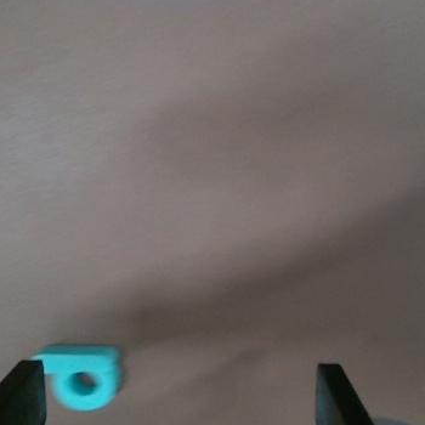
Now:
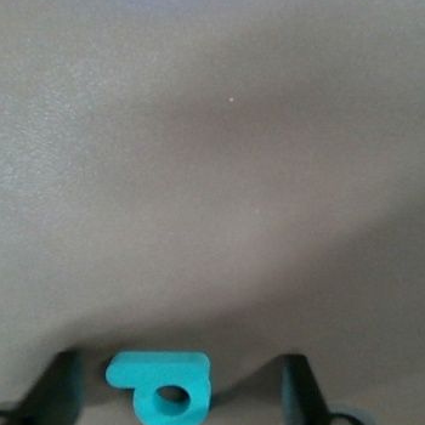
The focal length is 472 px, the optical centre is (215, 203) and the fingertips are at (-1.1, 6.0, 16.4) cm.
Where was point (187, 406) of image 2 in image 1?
[96, 388]
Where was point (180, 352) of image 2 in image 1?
[93, 346]
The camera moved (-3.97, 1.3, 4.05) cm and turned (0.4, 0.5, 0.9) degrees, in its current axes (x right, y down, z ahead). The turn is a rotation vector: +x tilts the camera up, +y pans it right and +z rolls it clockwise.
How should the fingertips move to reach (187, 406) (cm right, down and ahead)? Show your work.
Same point in image 1: (96, 388)
Lens distortion: small
Corrected for the turn = (96, 388) rotated by (-0.4, -0.5, -0.9) degrees = (94, 394)
Parallax in x = 94 - 187 = -93 px
Pixels from centre = 94 - 215 = -121 px
Depth = (focal length × move right - pixels from centre × move ahead) / parallax = (472 × (-3.97) - (-121) × 4.05) / (-93) = (-1873.84 - (-490.05)) / (-93) = -1383.79 / (-93) = 14.9 cm
Right of the camera = (x - centre x) × depth / focal length = (187 - 215) × 14.9 / 472 = -0.9 cm
Down from the camera = (y - centre y) × depth / focal length = (406 - 203) × 14.9 / 472 = 6.4 cm
Offset = (right, down, depth) - fingertips = (-0.9, 6.4, 14.9) - (-1.1, 6.0, 16.4) = (0.2, 0.4, -1.5) cm
Between the fingers? yes
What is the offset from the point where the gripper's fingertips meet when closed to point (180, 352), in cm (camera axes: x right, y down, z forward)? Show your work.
Same point in image 1: (93, 346)
Lens distortion: small
Corrected for the turn = (93, 346) rotated by (-0.4, -0.5, -0.9) degrees = (91, 352)
Parallax in x = 91 - 180 = -89 px
Pixels from centre = 91 - 215 = -124 px
Depth = (focal length × move right - pixels from centre × move ahead) / parallax = (472 × (-3.97) - (-124) × 4.05) / (-89) = (-1873.84 - (-502.2)) / (-89) = -1371.64 / (-89) = 15.4 cm
Right of the camera = (x - centre x) × depth / focal length = (180 - 215) × 15.4 / 472 = -1.1 cm
Down from the camera = (y - centre y) × depth / focal length = (352 - 203) × 15.4 / 472 = 4.9 cm
Offset = (right, down, depth) - fingertips = (-1.1, 4.9, 15.4) - (-1.1, 6.0, 16.4) = (0.0, -1.1, -1.0) cm
Between the fingers? maybe
